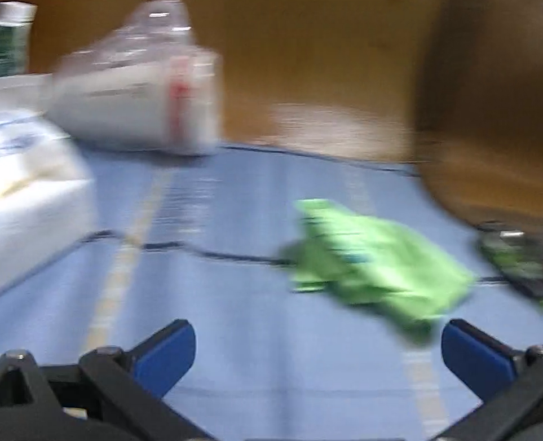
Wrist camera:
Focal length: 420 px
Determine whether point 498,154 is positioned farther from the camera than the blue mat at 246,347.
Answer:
yes
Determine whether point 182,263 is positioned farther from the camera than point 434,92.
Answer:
no
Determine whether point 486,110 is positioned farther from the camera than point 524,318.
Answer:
yes
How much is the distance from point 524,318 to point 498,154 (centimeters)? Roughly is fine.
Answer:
26 centimeters
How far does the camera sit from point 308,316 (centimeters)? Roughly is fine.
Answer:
21 centimeters
